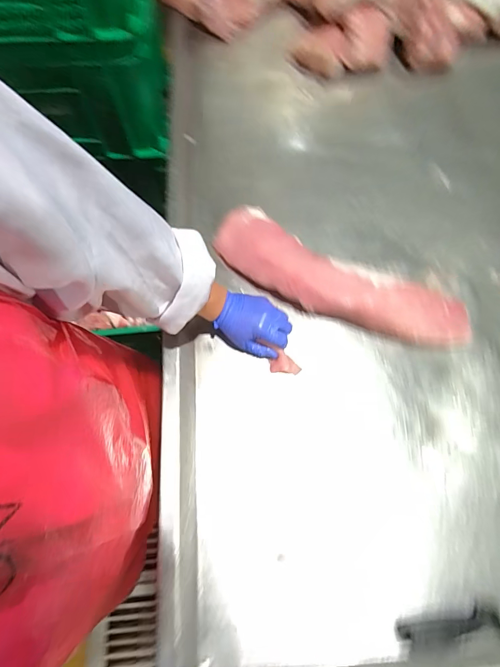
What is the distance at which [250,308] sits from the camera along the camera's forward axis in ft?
1.78

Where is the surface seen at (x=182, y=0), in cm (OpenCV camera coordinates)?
(-18.1, -89.1, 92.9)

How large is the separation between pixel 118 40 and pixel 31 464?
0.75m

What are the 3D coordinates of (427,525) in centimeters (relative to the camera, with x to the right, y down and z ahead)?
(24.6, 26.7, 48.1)

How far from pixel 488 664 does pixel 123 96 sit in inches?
42.75

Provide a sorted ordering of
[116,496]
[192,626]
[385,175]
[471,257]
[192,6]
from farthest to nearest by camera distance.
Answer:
[192,6]
[385,175]
[471,257]
[192,626]
[116,496]

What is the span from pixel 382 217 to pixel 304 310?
0.30m

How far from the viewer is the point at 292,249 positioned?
62.9cm

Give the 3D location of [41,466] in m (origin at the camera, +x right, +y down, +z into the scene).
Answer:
(-0.136, 0.087, 0.227)

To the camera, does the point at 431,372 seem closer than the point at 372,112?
Yes

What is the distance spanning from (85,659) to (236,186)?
1.38 metres

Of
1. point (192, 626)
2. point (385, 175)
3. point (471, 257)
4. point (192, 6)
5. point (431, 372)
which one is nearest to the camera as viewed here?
point (192, 626)

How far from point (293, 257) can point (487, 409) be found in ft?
1.33

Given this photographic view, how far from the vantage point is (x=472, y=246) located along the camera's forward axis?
0.68m

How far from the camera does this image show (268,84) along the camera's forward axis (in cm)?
88.2

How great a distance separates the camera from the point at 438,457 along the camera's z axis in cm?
52.3

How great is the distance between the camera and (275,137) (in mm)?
807

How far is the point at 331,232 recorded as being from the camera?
70.4 cm

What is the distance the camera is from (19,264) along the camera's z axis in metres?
0.23

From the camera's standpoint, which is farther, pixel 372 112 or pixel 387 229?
pixel 372 112

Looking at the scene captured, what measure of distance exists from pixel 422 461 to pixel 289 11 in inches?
49.20

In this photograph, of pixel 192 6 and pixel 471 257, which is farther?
pixel 192 6

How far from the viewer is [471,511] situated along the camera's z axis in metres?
0.49
